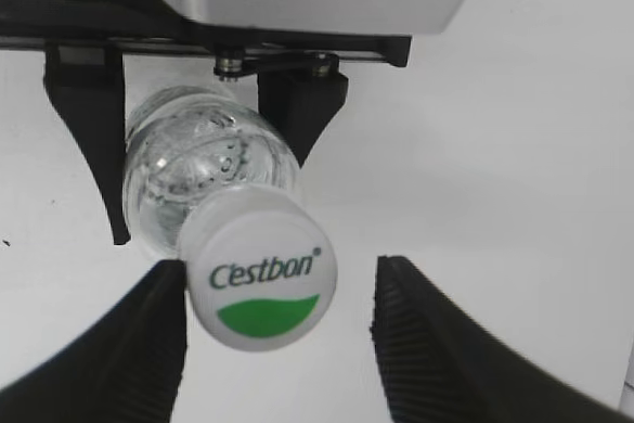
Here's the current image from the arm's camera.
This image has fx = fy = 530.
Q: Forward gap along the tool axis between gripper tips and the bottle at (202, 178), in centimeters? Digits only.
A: 3.8
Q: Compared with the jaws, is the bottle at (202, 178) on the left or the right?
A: left
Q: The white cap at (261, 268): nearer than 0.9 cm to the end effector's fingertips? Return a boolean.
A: false
